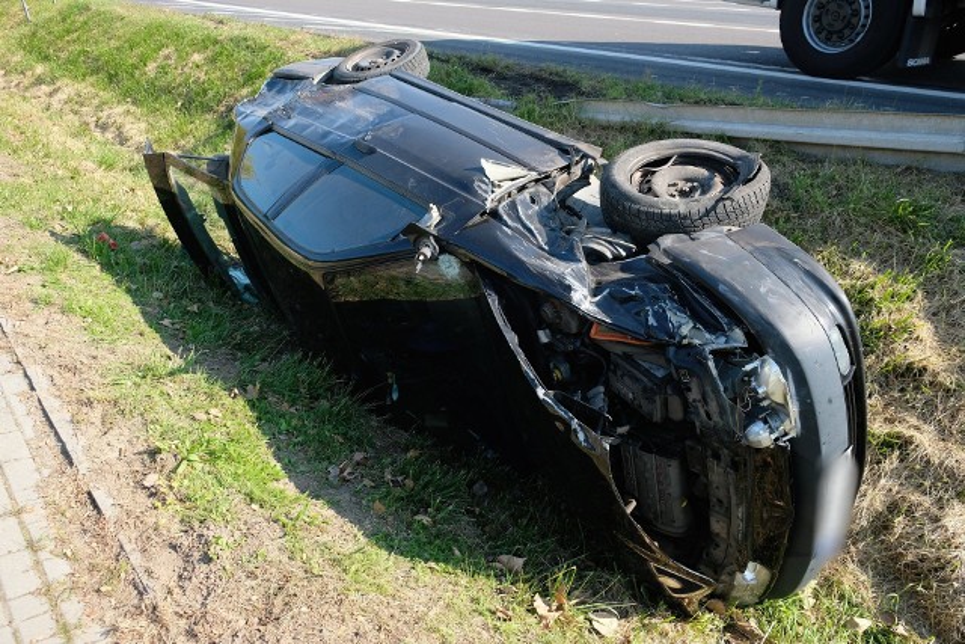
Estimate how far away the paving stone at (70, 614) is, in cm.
345.3
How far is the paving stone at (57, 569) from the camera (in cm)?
363.7
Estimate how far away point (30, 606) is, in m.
3.457
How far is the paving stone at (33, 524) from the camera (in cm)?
382.8
